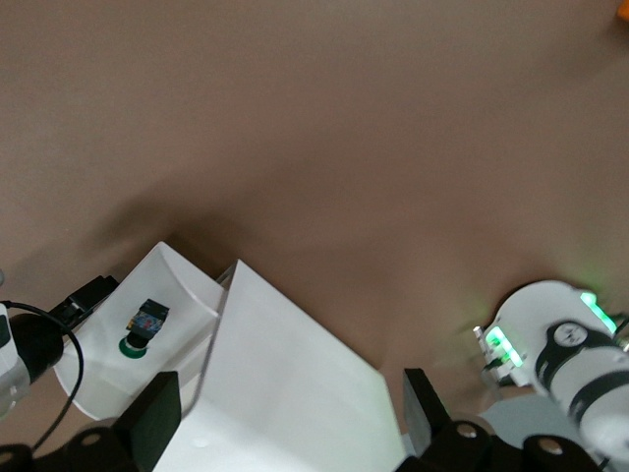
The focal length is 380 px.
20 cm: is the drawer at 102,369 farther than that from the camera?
yes
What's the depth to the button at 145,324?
Roughly 48.1 cm.
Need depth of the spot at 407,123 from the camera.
It's 50.9 cm away.
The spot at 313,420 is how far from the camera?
It's 44.5 cm away.
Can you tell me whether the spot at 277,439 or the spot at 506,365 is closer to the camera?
The spot at 277,439, it seems.
